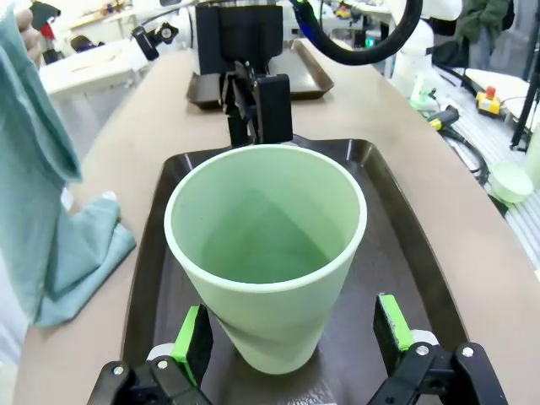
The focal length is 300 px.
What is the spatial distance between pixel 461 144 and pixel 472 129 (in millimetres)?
137

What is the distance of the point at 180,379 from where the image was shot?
86 mm

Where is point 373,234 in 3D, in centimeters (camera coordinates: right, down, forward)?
(10.5, 1.7, 31.7)

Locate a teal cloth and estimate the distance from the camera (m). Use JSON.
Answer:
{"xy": [80, 245], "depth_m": 0.271}

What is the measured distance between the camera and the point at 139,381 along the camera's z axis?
87 millimetres

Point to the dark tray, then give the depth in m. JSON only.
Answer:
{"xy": [396, 219], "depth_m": 0.321}

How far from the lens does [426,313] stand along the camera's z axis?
9.86 inches

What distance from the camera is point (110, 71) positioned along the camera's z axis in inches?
33.89

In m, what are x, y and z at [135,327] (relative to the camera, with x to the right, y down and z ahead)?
(-0.121, 0.094, 0.233)

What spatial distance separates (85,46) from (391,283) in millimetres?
4046

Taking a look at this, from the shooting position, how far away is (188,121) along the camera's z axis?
0.506 metres

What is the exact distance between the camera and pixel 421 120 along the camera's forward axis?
506mm

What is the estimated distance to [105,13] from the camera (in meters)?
3.019

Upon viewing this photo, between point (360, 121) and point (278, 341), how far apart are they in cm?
44.9

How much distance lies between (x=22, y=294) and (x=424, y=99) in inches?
40.54

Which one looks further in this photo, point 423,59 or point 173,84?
point 423,59

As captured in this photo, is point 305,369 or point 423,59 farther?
point 423,59

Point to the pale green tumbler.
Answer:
(266, 245)

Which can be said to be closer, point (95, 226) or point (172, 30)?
point (172, 30)

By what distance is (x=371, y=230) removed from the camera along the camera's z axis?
1.052 feet
